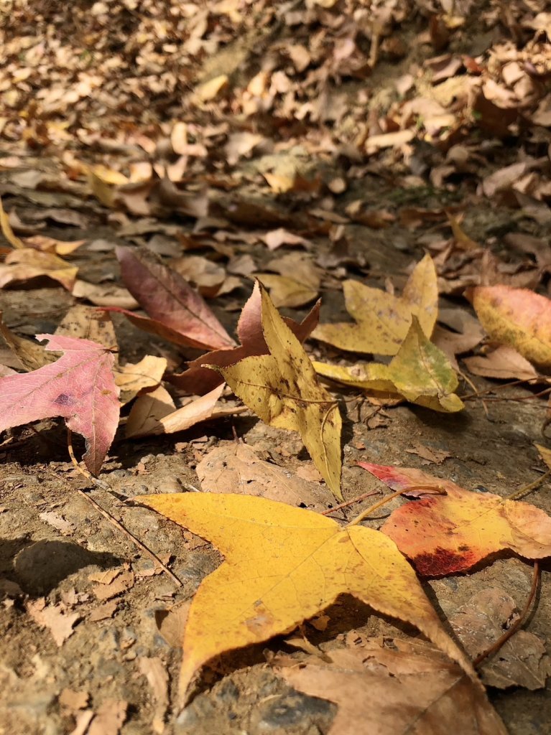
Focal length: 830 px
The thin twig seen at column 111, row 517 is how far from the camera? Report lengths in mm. 233 mm
